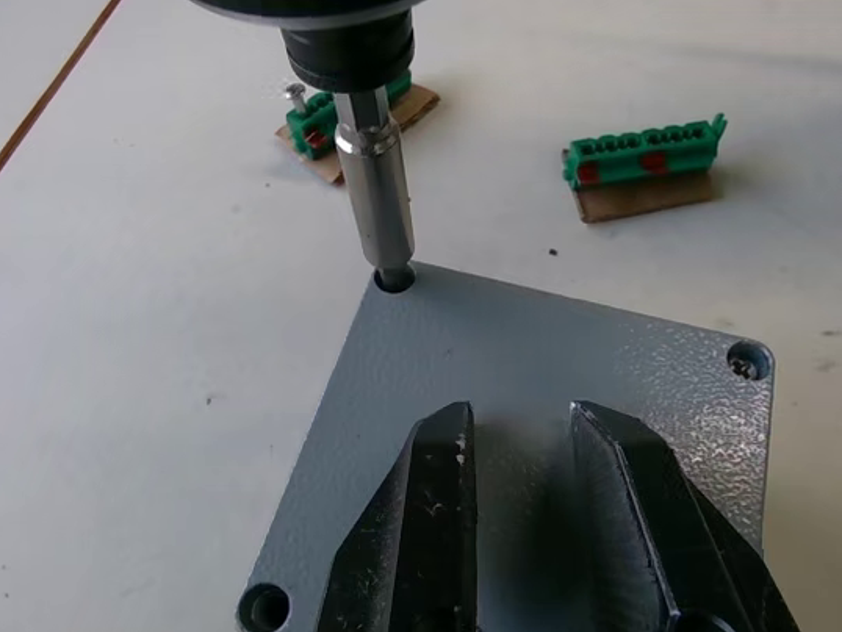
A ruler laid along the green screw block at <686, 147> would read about 5 cm.
